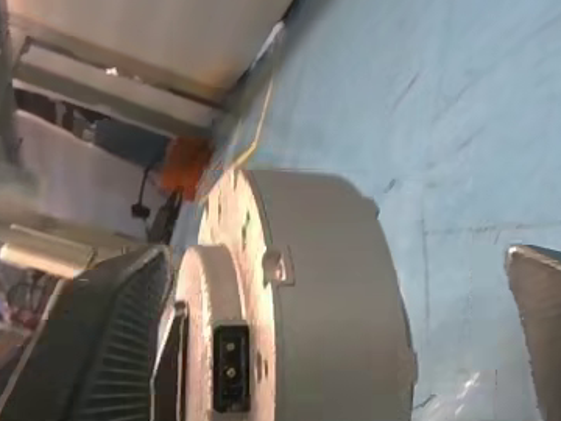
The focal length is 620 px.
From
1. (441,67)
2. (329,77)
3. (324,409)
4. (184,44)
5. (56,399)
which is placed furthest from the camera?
(184,44)

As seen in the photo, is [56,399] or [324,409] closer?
[56,399]

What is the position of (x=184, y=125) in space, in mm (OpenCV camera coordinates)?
(-178, -157, 1140)

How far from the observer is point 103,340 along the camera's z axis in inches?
2.82

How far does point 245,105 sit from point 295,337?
81.7 cm

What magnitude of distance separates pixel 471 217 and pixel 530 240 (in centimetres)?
3.9

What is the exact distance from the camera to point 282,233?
9.8 cm

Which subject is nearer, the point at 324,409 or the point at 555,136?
the point at 324,409

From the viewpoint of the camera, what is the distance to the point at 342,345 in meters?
0.089

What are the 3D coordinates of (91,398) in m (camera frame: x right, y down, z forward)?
(-0.021, 0.020, 0.067)

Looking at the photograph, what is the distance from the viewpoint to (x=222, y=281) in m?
0.114

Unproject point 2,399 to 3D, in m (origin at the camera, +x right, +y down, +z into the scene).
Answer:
(-0.029, 0.020, 0.064)

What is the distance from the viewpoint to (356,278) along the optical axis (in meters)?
0.093

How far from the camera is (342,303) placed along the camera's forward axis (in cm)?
9.0

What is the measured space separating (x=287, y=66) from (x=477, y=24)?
41.3 cm

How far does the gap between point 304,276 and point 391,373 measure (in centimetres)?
1.9

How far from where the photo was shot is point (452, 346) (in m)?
0.238

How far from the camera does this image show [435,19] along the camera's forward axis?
13.73 inches

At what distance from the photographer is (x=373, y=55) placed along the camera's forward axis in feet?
1.402

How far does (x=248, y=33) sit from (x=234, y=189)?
797 millimetres

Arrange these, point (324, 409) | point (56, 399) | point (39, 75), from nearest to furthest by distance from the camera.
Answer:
point (56, 399)
point (324, 409)
point (39, 75)

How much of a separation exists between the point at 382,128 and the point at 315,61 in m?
0.227

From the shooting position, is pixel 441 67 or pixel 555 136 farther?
pixel 441 67
